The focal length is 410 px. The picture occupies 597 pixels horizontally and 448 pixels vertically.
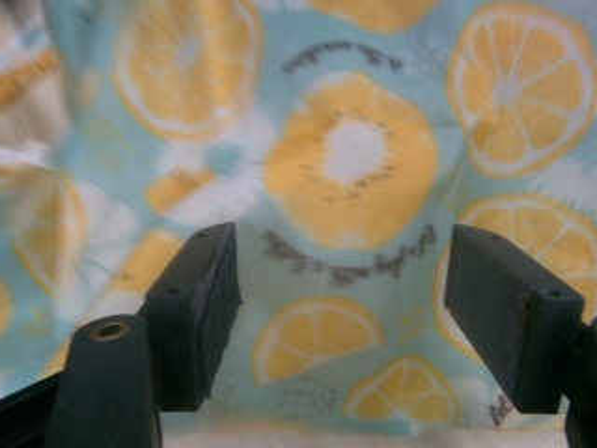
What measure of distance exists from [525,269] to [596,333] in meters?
0.016

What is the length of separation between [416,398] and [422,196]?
7.2 centimetres

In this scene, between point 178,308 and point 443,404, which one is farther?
point 443,404

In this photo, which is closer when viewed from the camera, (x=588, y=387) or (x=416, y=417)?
(x=588, y=387)

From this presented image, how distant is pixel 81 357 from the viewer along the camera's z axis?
0.061 meters

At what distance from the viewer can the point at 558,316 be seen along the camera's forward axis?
0.068m

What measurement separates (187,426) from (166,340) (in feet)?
0.298

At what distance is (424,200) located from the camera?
0.504 feet

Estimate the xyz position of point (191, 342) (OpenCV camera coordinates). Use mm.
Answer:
(-18, 20, 69)

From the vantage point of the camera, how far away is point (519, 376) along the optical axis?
0.073 m

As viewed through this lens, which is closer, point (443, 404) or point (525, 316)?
point (525, 316)

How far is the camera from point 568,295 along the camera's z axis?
6.8 centimetres

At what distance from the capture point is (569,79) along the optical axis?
15.3cm

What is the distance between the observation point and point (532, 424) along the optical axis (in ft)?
0.370

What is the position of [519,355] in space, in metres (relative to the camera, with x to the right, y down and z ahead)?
(0.040, 0.024, 0.073)

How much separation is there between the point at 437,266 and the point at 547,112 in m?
0.074

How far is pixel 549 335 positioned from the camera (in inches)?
2.71
